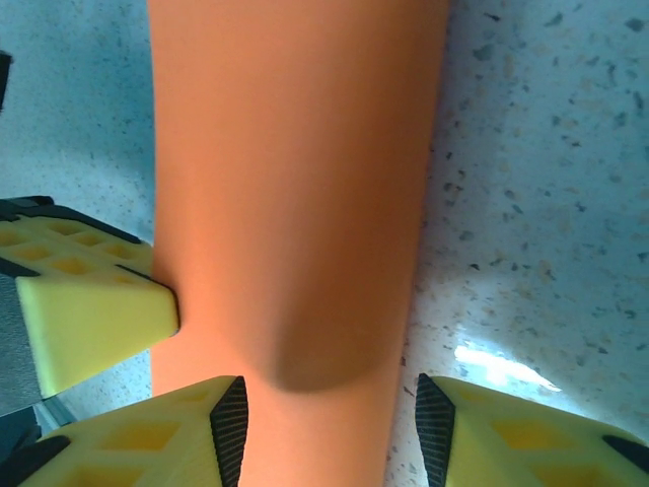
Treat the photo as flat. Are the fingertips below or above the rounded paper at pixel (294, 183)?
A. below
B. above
A. below
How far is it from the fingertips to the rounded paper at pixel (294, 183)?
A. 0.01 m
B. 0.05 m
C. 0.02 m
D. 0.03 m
B. 0.05 m
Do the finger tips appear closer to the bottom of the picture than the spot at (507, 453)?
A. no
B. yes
A. no
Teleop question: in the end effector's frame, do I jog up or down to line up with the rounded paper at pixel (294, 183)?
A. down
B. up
B. up
